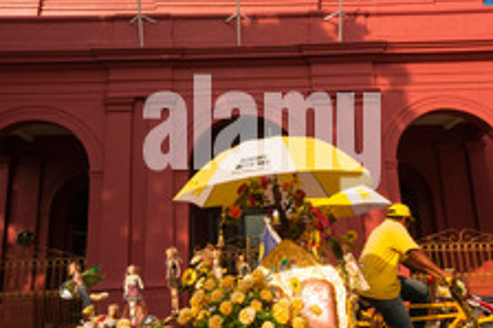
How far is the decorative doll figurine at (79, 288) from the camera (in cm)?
278.1
